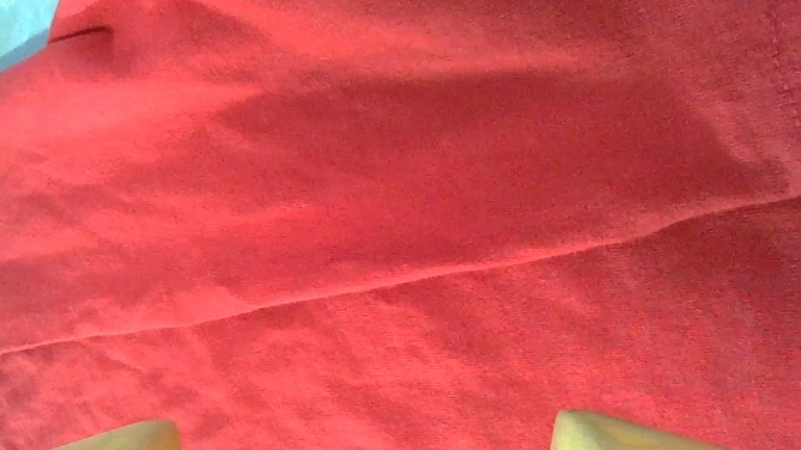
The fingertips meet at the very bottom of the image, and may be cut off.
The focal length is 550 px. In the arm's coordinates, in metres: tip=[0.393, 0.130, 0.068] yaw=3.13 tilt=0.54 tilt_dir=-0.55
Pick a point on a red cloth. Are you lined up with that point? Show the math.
Red cloth: pixel (359, 183)
Where the gripper would land: (458, 340)
Offset right in the picture ~ -0.025 m
Offset up in the picture ~ 0.039 m
Picture right, in the arm's axes = (cos(yaw), sin(yaw)) = (cos(3.13), sin(3.13)) = (-1.000, 0.012)
Picture up, in the arm's axes = (-sin(yaw), cos(yaw)) = (-0.012, -1.000)
Move = offset right * picture right + offset up * picture up = -0.025 * (-1.000, 0.012) + 0.039 * (-0.012, -1.000) = (0.025, -0.039) m
Target = tip + move = (0.393, 0.130) + (0.025, -0.039) = (0.418, 0.091) m
Length of the move = sqrt(0.025**2 + (-0.039)**2) = 0.046 m
Lined up (within 0.02 m)? 0.046 >= 0.02, so no
